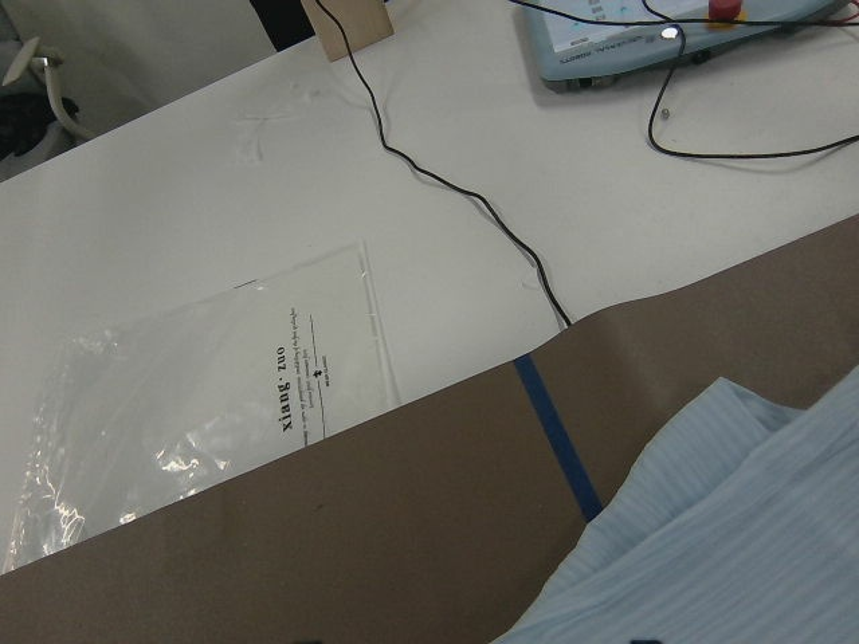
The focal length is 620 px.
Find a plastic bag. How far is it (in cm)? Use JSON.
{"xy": [177, 401], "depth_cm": 55.4}
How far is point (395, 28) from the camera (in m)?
0.816
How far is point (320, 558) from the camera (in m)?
0.327
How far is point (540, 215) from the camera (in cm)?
55.8
